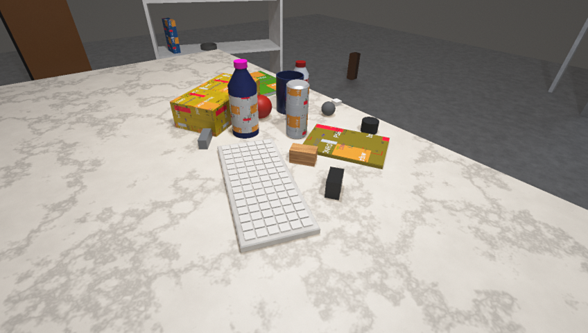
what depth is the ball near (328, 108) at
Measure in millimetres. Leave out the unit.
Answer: 820
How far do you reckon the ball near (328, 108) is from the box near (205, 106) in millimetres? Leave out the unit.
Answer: 324
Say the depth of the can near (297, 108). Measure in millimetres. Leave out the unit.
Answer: 685
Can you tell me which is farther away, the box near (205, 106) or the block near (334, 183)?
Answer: box
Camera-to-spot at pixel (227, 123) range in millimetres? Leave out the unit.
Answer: 767
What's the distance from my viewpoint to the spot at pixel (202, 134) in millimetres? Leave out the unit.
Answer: 695
